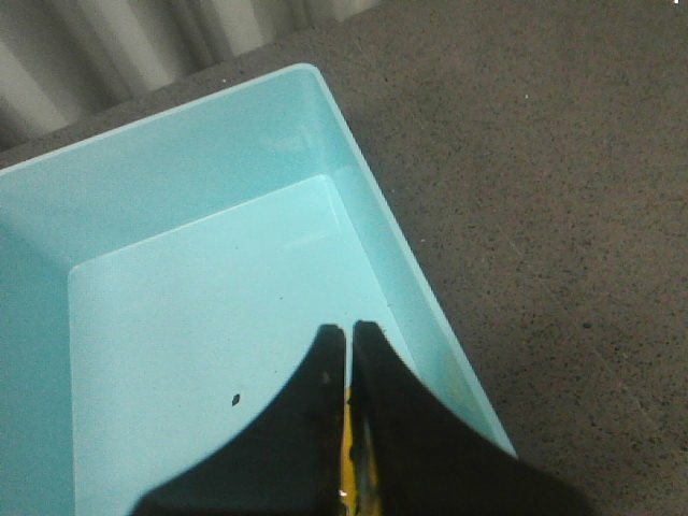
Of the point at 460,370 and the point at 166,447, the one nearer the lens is the point at 460,370.
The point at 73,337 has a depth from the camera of 369 millimeters.
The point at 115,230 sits 391 millimeters from the camera.
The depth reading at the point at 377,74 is 481 millimeters.
